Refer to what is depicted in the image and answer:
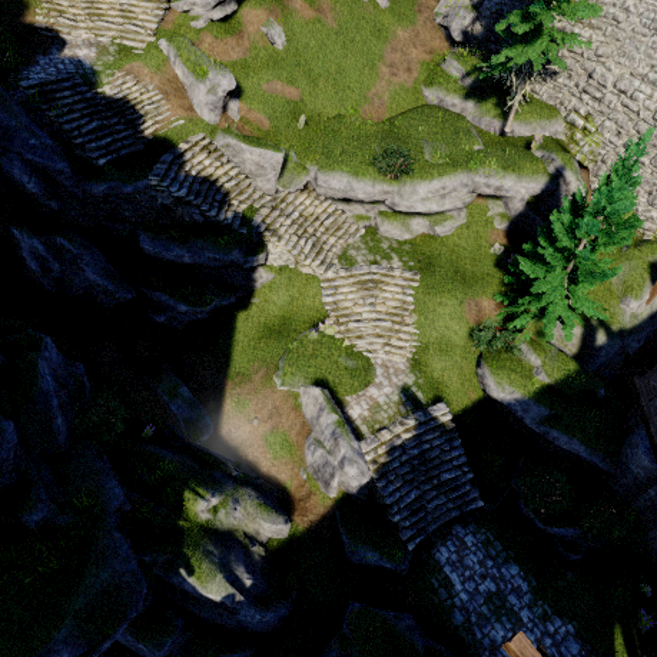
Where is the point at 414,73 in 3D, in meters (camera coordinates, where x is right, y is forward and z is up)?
(4.62, 24.62, 13.57)

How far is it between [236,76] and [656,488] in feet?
77.2

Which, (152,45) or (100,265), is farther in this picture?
(152,45)

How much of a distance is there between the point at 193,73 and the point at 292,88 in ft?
15.4

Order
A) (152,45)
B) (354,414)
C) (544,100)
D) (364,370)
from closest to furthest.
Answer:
(354,414) < (364,370) < (152,45) < (544,100)

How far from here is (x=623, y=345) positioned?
2029cm

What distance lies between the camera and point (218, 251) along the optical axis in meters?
18.6

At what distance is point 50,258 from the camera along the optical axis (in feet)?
58.0

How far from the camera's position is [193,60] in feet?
65.5

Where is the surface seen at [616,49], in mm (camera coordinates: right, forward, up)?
(12642, 20021, 12216)

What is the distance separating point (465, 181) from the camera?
20.0m

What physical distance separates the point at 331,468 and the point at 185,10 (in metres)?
20.7

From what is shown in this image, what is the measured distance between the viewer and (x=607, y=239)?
659 inches

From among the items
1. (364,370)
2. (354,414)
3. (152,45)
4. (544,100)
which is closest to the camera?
(354,414)

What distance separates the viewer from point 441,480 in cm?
1689

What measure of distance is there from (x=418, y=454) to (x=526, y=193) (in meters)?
12.3

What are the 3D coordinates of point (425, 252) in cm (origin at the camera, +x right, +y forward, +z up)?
(444, 2076, 341)

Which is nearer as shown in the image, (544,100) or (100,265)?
(100,265)

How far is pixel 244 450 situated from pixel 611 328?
1667cm

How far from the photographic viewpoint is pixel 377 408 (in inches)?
696

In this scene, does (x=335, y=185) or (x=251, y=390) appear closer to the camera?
(x=251, y=390)

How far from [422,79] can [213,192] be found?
44.6 feet

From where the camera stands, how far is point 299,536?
16.5 meters
